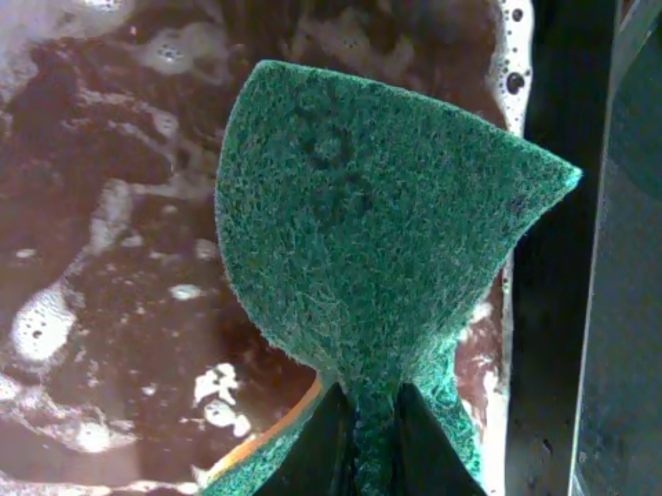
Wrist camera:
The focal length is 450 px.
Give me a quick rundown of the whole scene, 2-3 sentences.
Dark gripper fingers at the bottom of the view are pinching a fuzzy green cloth-like piece. Below it is a reddish-brown surface covered with patches of white, bubbly suds. A dark edge and a grey area run along the right side.
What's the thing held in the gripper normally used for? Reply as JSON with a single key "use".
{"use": "wiping and cleaning surfaces"}
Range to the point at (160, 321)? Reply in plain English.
Looking through the camera, the point at (160, 321) is about 13.0 cm away.
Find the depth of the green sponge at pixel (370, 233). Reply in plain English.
From where the picture was taken, the green sponge at pixel (370, 233) is about 8.0 cm away.
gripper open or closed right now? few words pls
Closed, pinching something
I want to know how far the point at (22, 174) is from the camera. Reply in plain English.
From where the picture was taken, the point at (22, 174) is about 12.2 cm away.
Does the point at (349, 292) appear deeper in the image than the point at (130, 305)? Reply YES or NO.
NO
